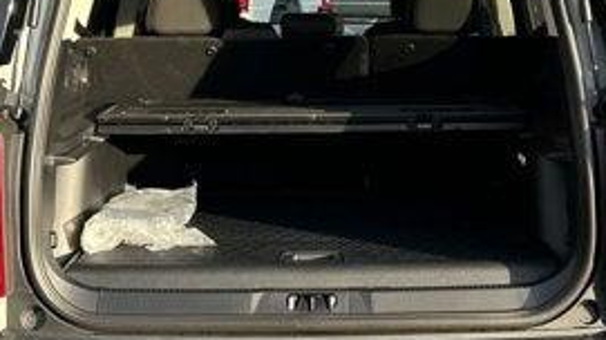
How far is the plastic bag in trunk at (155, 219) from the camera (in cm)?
302.8
